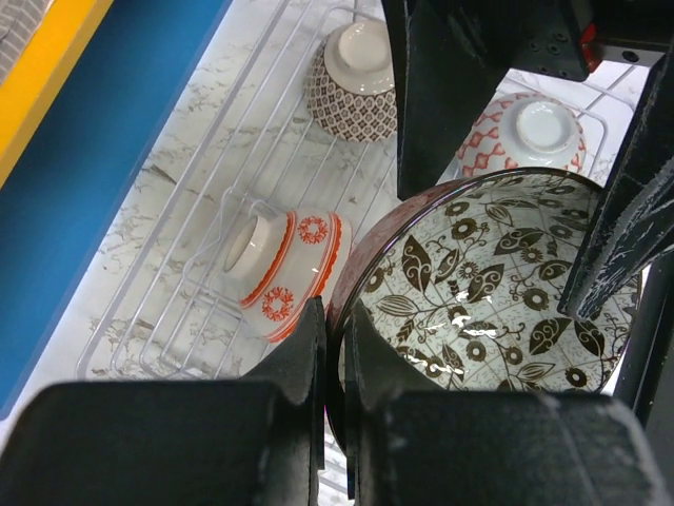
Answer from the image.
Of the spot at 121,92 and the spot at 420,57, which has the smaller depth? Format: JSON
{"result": "spot at 420,57"}

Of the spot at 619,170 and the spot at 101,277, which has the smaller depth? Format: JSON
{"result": "spot at 619,170"}

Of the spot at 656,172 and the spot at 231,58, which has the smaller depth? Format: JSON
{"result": "spot at 656,172"}

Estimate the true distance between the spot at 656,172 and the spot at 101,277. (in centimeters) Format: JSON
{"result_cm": 42.9}

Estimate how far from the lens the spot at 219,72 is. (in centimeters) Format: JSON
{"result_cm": 43.0}

